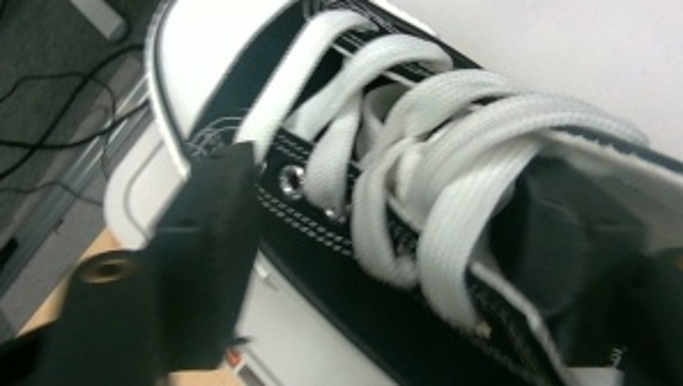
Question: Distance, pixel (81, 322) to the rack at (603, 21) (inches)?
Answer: 13.9 in.

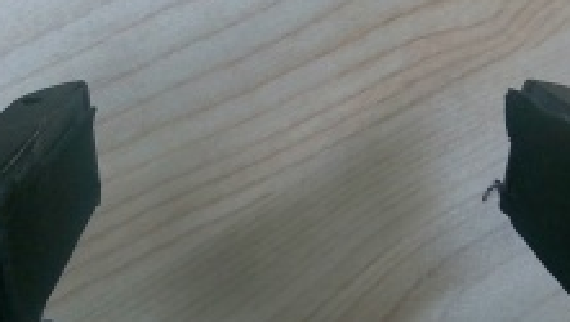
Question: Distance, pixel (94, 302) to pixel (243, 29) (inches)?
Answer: 2.7 in.

